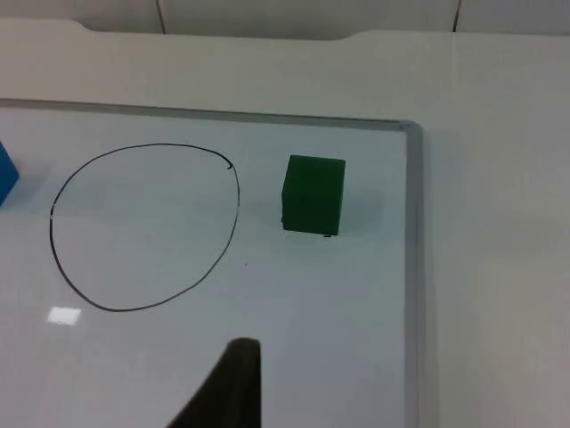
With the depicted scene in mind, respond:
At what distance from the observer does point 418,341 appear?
40.9cm

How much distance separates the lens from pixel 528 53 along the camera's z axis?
65.8cm

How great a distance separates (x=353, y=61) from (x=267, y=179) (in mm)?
229

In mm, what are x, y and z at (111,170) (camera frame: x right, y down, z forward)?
(-174, -59, 551)

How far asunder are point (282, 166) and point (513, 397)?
0.291 m

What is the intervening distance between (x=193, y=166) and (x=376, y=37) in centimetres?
31.6

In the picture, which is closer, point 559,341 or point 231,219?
point 559,341

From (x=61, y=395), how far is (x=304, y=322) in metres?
0.185

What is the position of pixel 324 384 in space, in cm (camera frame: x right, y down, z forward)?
(2.9, 11.1, 39.0)

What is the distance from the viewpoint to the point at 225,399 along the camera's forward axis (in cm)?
9.0

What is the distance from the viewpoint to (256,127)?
1.929 feet

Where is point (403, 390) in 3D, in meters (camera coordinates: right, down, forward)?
(0.084, 0.113, 0.385)

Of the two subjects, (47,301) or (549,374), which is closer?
(549,374)

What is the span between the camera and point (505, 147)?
1.806 ft

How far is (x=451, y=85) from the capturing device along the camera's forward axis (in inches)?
24.56

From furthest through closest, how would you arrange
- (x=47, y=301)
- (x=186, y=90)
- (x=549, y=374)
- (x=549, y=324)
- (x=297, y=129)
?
(x=186, y=90) → (x=297, y=129) → (x=47, y=301) → (x=549, y=324) → (x=549, y=374)

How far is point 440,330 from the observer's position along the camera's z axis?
0.417 metres

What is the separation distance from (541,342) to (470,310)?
5.3cm

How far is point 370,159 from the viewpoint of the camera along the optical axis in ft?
1.790

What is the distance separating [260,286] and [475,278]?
6.94 inches

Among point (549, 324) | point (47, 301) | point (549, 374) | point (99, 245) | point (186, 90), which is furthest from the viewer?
point (186, 90)

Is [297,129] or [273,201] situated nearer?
[273,201]

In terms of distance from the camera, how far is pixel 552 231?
1.561ft
